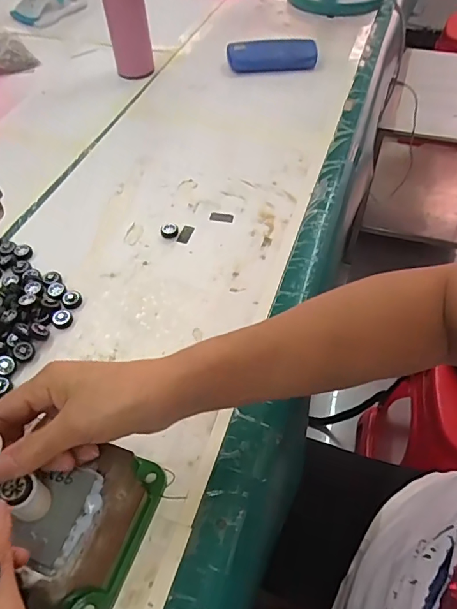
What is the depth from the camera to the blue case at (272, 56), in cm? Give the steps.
Opposite edges: (227, 58), (317, 53)
Real span across the line of sight ≈ 15.5 cm
Span in pixels = sqrt((317 - 227)^2 + (58 - 53)^2) = 90 px
Focal length ≈ 470 px
Depth = focal length * real span / span in pixels = 470 * 15.5 / 90 = 80.9 cm
